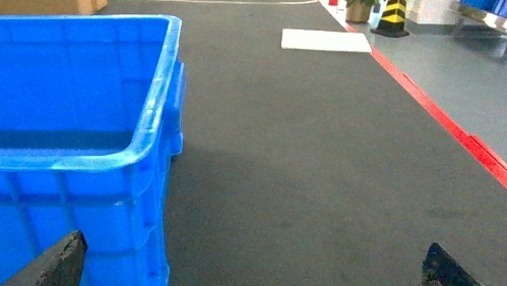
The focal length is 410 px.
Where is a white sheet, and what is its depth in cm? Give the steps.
Position in the image: (326, 41)
Edge pixels: (281, 38), (367, 43)
Size in the image = sqrt((367 - 281)^2 + (43 - 38)^2) = 86 px
Real size ≈ 21.5 cm
Depth = focal length * real size / size in the image = 410 * 21.5 / 86 = 102.5 cm
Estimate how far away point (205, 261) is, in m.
0.390
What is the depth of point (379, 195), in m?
0.485
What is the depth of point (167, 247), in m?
0.403
